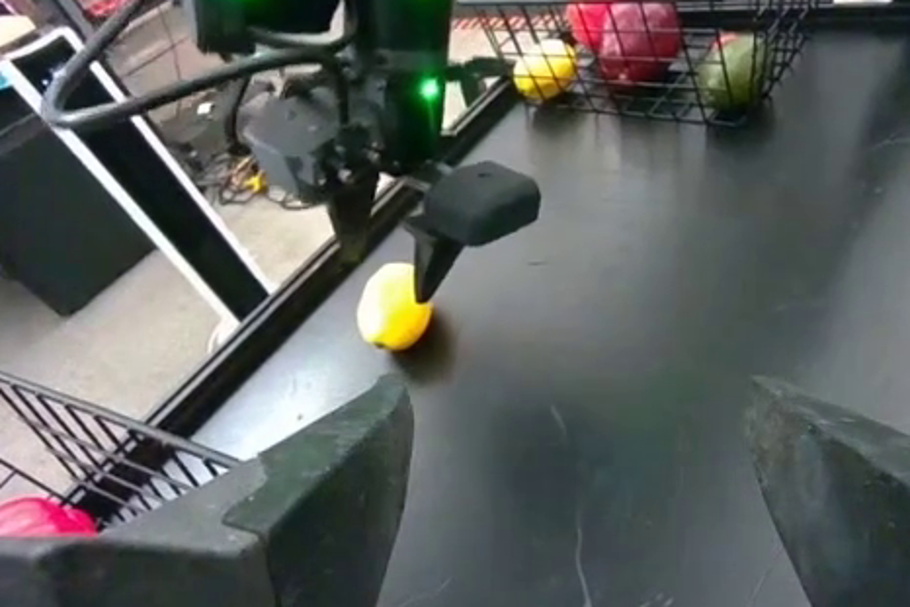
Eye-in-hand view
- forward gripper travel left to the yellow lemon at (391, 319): 29.9 cm
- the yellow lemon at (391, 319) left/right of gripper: left
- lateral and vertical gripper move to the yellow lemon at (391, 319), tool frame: left 10.1 cm; down 10.7 cm
